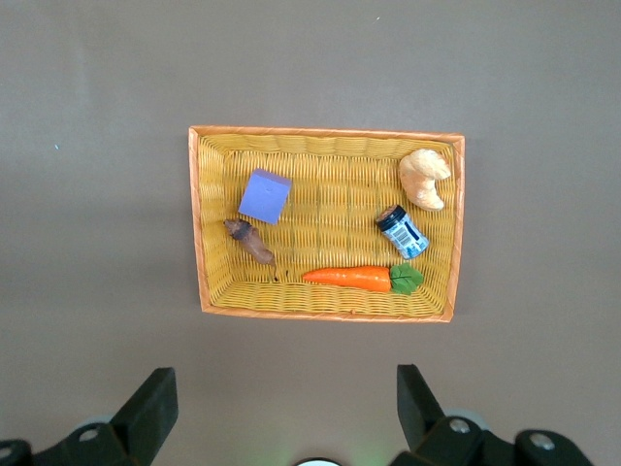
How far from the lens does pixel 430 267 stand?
0.602m

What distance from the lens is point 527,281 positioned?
0.623 m

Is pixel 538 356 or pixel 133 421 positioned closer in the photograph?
pixel 133 421

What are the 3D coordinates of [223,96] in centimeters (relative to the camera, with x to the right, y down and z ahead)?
(-13.8, -21.3, 57.8)

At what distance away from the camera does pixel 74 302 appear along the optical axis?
647 millimetres

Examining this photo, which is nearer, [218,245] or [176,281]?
[218,245]

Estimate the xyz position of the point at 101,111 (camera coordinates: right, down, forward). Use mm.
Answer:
(-333, -194, 586)

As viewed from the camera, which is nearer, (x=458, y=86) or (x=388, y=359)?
(x=458, y=86)

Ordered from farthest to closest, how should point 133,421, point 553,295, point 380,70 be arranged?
point 553,295, point 380,70, point 133,421

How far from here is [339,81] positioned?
569 millimetres

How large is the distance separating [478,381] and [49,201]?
0.797 meters

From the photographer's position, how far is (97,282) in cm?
64.0

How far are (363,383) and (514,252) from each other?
342 millimetres

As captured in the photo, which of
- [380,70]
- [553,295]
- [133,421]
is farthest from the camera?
[553,295]

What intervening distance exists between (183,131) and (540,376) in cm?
73.6

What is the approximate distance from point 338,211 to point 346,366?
0.277 m

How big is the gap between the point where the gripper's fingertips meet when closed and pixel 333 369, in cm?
53.2

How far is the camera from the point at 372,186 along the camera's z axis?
1.951 ft

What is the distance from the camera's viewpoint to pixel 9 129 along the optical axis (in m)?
0.594

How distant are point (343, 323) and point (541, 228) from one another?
36.2 centimetres

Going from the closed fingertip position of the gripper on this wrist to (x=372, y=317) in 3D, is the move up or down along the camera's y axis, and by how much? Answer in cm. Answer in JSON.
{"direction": "down", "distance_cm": 6.8}

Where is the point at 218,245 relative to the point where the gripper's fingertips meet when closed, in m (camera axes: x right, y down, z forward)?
(-0.138, -0.043, 0.430)

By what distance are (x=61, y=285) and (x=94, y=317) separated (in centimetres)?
7.8

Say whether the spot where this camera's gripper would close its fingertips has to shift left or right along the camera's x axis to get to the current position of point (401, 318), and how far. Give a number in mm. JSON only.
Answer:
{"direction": "right", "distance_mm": 147}

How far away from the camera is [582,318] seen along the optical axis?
63.4cm

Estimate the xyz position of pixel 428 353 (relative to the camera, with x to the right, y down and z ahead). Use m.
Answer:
(0.202, 0.208, 0.653)

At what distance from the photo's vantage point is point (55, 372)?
673 mm
